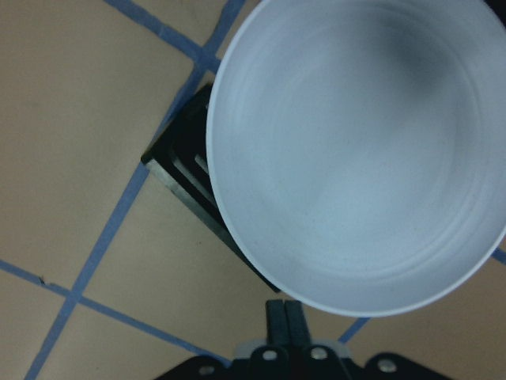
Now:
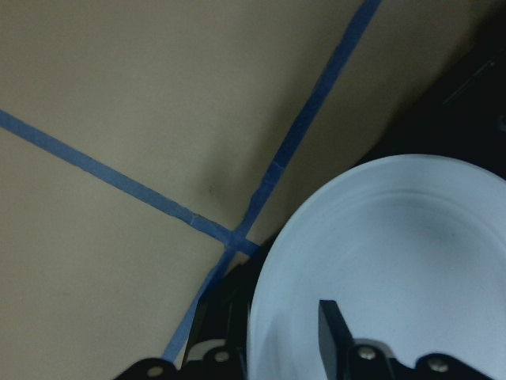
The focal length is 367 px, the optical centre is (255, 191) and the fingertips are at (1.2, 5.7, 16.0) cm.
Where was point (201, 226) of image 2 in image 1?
[170, 39]
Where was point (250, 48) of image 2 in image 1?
out of view
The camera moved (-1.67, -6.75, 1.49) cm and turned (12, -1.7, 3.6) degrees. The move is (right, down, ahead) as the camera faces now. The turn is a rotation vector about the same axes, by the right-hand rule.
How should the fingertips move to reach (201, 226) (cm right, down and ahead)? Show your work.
Same point in image 1: (170, 39)
Lens distortion: small
With the camera's turn undone = (170, 39) rotated by (-12, 1.7, -3.6) degrees = (180, 128)
Shift in y = 128 − 226 = -98 px
Pixels from centre = 128 − 191 = -63 px
Depth = (focal length × move down − pixels from centre × move ahead) ÷ shift = (367 × (-6.75) − (-63) × 1.49) ÷ (-98) = (-2477.25 − (-93.87)) ÷ (-98) = -2383.38 ÷ (-98) = 24.3 cm
Right of the camera = (x − centre x) × depth ÷ focal length = (201 − 255) × 24.3 ÷ 367 = -3.6 cm
Down from the camera = (y − centre y) × depth ÷ focal length = (226 − 191) × 24.3 ÷ 367 = 2.3 cm
From the fingertips = (right, down, depth) − fingertips = (-3.6, 2.3, 24.3) − (1.2, 5.7, 16.0) = (-4.8, -3.4, 8.3) cm
Between the fingers? no
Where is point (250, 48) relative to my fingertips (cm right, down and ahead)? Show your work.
Same point in image 1: out of view, so can't triangulate
Estimated depth ≈ 21.9 cm
Right of the camera = (x − centre x) × depth ÷ focal length = (250 − 255) × 21.9 ÷ 367 = -0.3 cm
Down from the camera = (y − centre y) × depth ÷ focal length = (48 − 191) × 21.9 ÷ 367 = -8.5 cm
From the fingertips = (right, down, depth) − fingertips = (-0.3, -8.5, 21.9) − (1.2, 5.7, 16.0) = (-1.5, -14.2, 5.9) cm
Between the fingers? no
